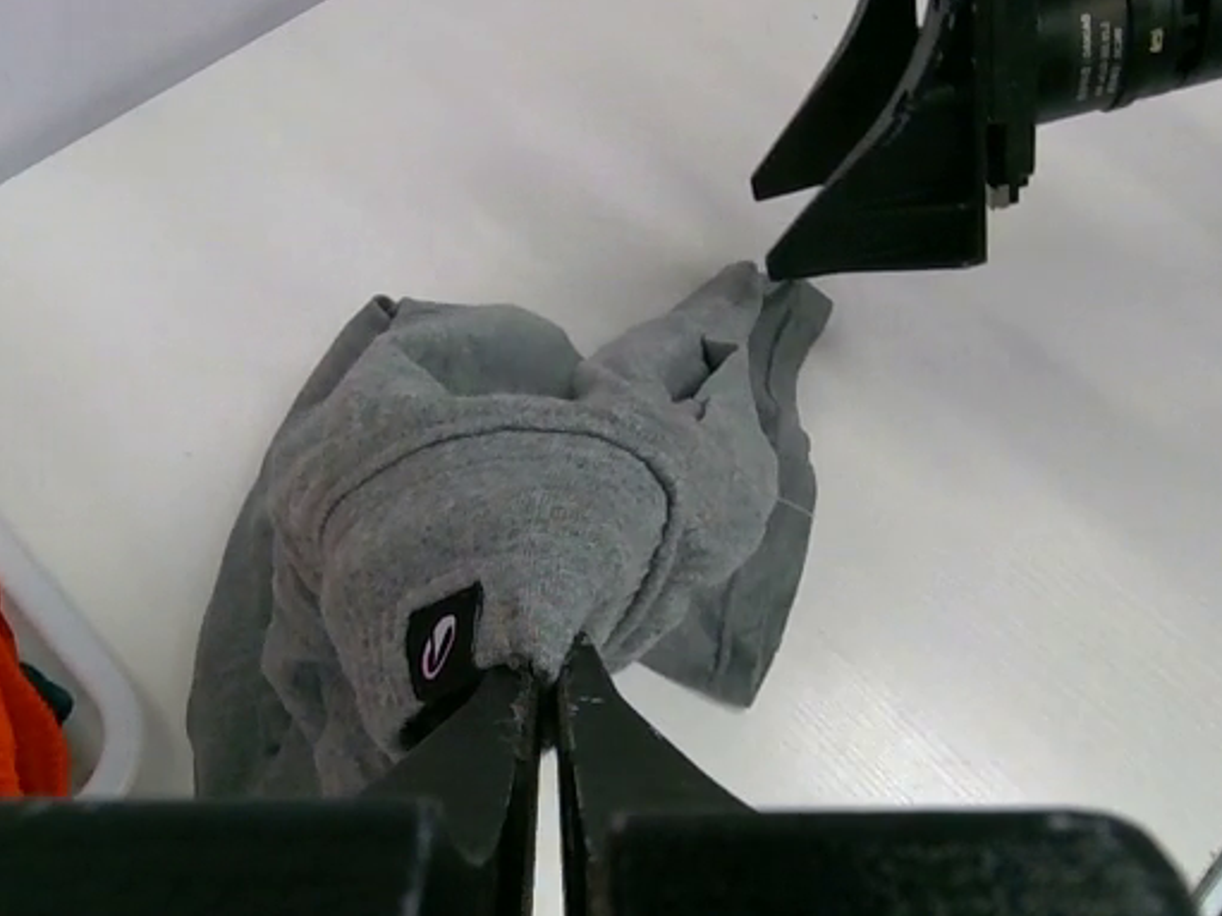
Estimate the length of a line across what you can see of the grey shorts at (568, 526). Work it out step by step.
Actual size ≈ 28.5 cm
Edges: (224, 560), (814, 502)
Apparent size = √((814 − 224)² + (560 − 502)²) = 593 px
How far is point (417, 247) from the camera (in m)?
0.510
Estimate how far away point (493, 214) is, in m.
0.521
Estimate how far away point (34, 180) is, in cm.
51.7
